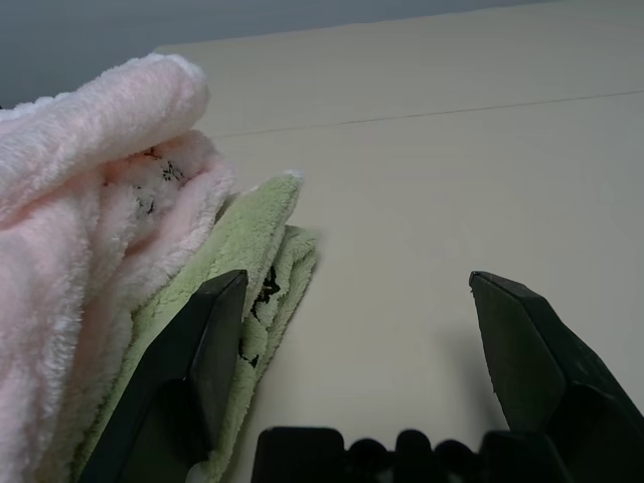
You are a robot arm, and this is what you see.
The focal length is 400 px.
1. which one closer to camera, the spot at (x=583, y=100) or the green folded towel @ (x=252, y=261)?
The nearer one is the green folded towel @ (x=252, y=261).
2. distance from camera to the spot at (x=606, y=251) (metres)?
It's roughly 0.183 m from the lens.
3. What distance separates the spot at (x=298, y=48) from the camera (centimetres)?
It's about 61.2 cm away.
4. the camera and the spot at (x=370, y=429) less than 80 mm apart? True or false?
false
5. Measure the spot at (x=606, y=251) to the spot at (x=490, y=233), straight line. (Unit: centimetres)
Roughly 5.0 cm.
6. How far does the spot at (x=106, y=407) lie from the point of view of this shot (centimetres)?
Somewhere near 10.3 cm.
